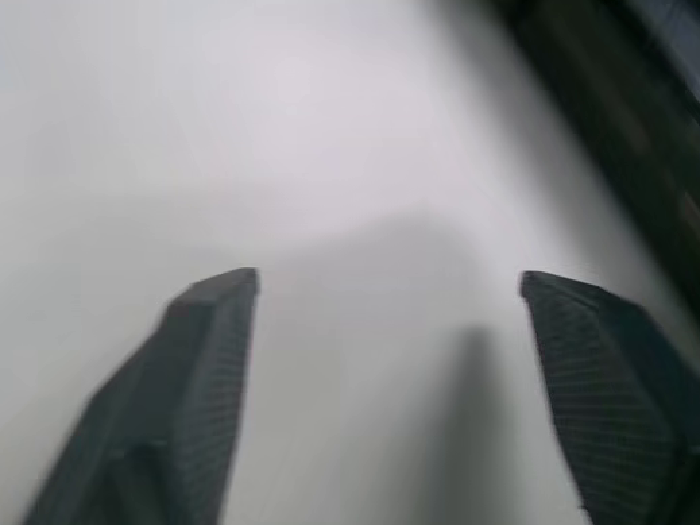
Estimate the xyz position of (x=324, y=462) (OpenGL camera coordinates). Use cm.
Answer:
(-0.5, -3.5, -9.5)

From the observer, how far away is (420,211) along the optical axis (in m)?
0.121

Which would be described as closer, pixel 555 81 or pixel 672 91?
pixel 672 91

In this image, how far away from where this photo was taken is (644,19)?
0.372 ft

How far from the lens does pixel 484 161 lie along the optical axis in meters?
0.130

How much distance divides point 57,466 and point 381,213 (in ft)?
0.260

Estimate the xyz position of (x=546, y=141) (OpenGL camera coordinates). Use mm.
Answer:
(50, 31, -135)

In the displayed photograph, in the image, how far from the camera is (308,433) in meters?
0.096

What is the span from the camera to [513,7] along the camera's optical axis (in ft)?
0.488

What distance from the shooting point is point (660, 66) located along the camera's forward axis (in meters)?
0.111

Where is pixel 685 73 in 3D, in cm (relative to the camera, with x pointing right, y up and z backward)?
(6.8, 3.8, -10.7)

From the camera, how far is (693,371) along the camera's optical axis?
0.211 ft

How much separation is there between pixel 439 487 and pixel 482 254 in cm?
4.9

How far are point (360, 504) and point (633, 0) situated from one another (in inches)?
4.64

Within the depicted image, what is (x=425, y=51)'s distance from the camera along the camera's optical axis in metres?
0.141

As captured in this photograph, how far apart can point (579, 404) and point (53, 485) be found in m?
0.069

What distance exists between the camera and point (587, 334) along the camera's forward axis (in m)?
0.077

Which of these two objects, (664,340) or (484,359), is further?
(484,359)

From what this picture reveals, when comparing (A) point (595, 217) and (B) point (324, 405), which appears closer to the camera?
(B) point (324, 405)

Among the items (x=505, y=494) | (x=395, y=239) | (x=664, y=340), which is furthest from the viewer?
(x=395, y=239)

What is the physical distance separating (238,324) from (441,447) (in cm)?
4.4

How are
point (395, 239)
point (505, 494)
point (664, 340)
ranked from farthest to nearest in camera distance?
point (395, 239) > point (505, 494) > point (664, 340)
